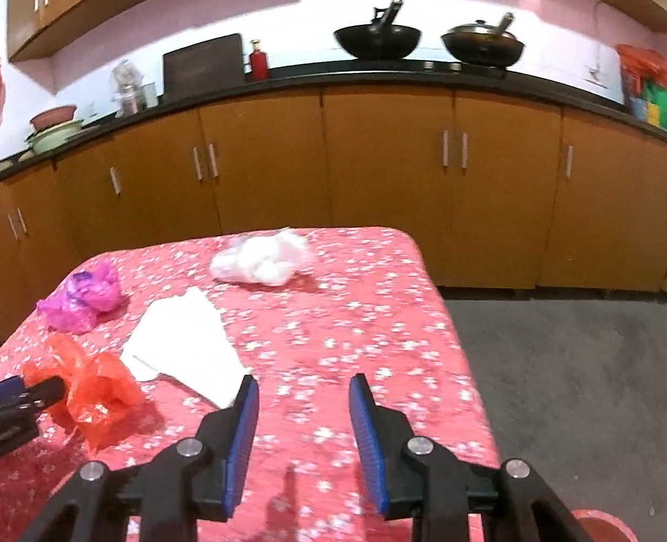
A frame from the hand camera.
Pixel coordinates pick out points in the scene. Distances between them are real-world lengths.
### Estimate the distance that separates the spot at pixel 410,412 and the spot at pixel 100,103.
211.2 centimeters

### Pick the farther one: the spot at pixel 555,485 or the spot at pixel 410,412.
the spot at pixel 555,485

### How far from the camera would you say the spot at pixel 162,477 is?
5.8 centimeters

### Would you say the spot at pixel 284,356 is behind the spot at pixel 124,480, depth-wise, from the camera's view?
yes

### What's the depth of the spot at pixel 100,103 in this frame?
138.3 centimeters

### Looking at this photo, what's the depth of the spot at pixel 84,445?
17.3 centimeters

### Report the point-to-point distance between the spot at pixel 124,480 and the spot at pixel 162,477.
1.5 centimeters

### In the actual world, the spot at pixel 284,356 is how far from the spot at pixel 555,485?
74.7 centimeters

